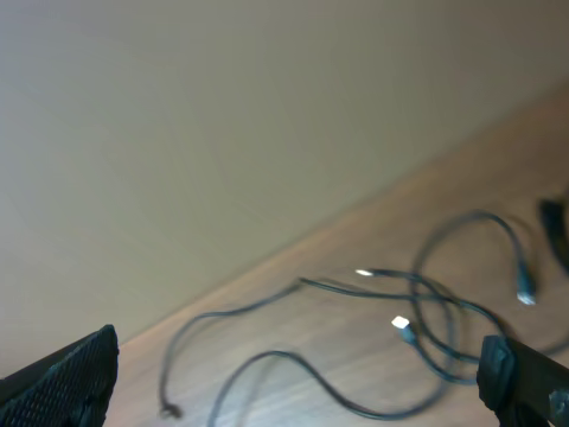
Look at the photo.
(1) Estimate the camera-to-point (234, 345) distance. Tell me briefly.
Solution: Estimated at 612 millimetres.
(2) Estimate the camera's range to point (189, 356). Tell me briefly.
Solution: About 666 millimetres.
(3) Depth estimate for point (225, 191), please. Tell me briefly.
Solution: It's about 566 millimetres away.
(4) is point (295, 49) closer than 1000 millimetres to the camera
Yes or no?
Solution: yes
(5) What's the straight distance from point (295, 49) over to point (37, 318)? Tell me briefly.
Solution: I'd say 682 millimetres.
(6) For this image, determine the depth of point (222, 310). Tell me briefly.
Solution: Maybe 677 millimetres.
